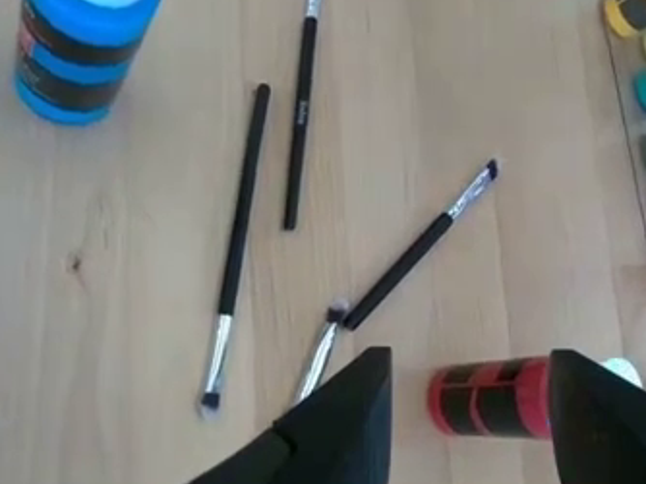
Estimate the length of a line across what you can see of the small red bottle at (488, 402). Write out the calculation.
Actual span ≈ 3.1 cm
Endpoints: (487, 362), (489, 435)
Span in the image = √((489 − 487)² + (435 − 362)²) = 73 px
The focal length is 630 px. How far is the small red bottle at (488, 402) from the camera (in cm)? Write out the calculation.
Distance from the camera = focal length × actual span ÷ span in the image = 630 × 3.1 ÷ 73 = 26.8 cm
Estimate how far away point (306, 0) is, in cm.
30.2
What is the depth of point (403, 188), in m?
0.314
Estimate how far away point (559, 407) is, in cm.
9.9
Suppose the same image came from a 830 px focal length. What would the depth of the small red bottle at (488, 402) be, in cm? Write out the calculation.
Distance from the camera = focal length × actual span ÷ span in the image = 830 × 3.1 ÷ 73 = 35.2 cm
